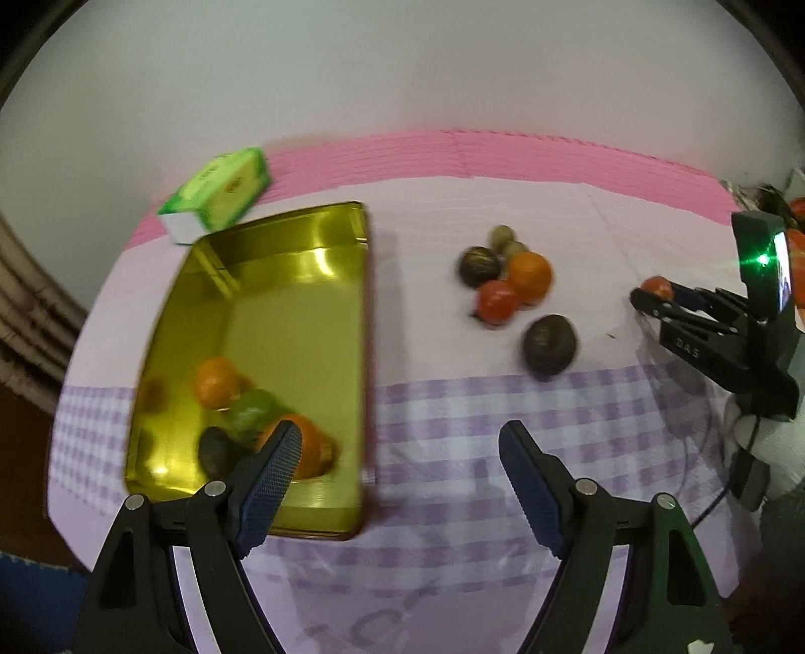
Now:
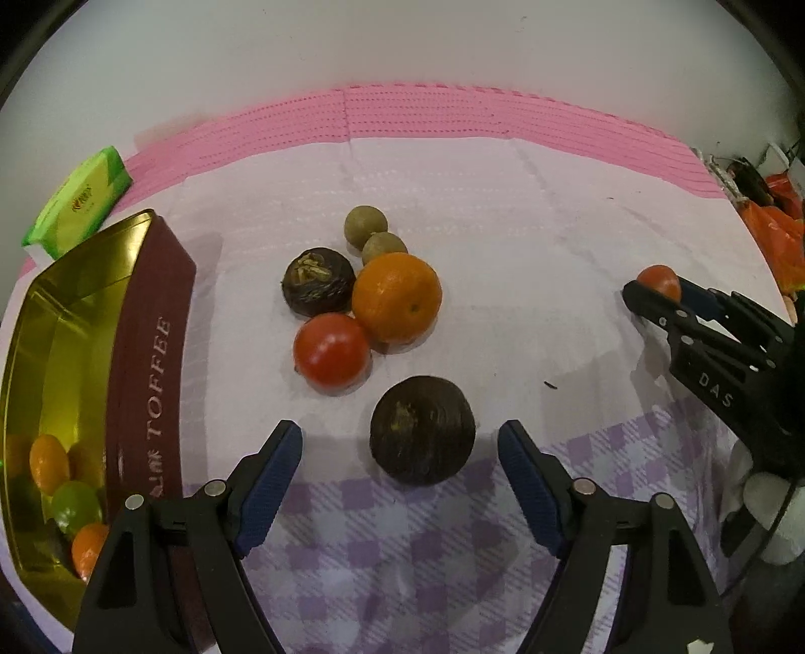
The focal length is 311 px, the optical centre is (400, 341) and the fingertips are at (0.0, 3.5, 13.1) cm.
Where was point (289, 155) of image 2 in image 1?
[427, 182]
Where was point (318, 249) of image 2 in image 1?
[479, 247]
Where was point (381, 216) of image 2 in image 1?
[512, 232]
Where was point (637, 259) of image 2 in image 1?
[667, 270]
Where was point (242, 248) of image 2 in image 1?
[412, 242]
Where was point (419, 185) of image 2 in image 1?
[523, 214]
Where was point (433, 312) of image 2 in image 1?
[550, 287]
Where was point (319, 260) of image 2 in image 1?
[483, 252]
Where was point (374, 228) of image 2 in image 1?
[509, 238]
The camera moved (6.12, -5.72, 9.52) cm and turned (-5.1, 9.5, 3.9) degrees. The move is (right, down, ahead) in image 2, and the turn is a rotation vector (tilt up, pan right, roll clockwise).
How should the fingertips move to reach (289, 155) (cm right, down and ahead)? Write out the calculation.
Same point in image 1: (427, 182)
Lens distortion: too large to triangulate
Depth by eye ≈ 21.9 cm
Right of the camera ≈ -9.5 cm
Down from the camera ≈ -16.0 cm
Offset = (right, down, depth) − fingertips = (-9.5, -16.0, 21.9) − (0.0, 3.5, 13.1) = (-9.5, -19.5, 8.8) cm
Would the fingertips close on that exact spot? no
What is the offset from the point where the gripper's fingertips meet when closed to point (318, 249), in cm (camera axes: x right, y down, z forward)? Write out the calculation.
Same point in image 1: (479, 247)
Lens distortion: too large to triangulate
Depth by eye ≈ 14.9 cm
Right of the camera ≈ -4.2 cm
Down from the camera ≈ -4.7 cm
Offset = (right, down, depth) − fingertips = (-4.2, -4.7, 14.9) − (0.0, 3.5, 13.1) = (-4.2, -8.2, 1.8) cm
Would the fingertips close on that exact spot? no
